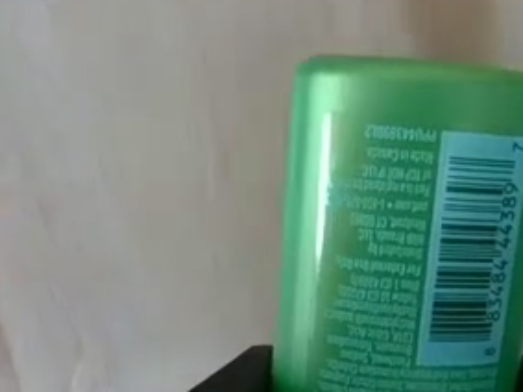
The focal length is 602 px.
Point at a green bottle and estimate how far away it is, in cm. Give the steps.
Position in the image: (414, 315)
Endpoints: (277, 326), (520, 351)
Size in the image = √((520 - 277)² + (351 - 326)²) = 244 px
Physical size ≈ 3.4 cm
Distance = focal length × physical size / size in the image = 602 × 3.4 / 244 = 8.4 cm
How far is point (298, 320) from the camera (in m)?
0.082
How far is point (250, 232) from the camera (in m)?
0.113
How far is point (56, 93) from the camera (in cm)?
10.4
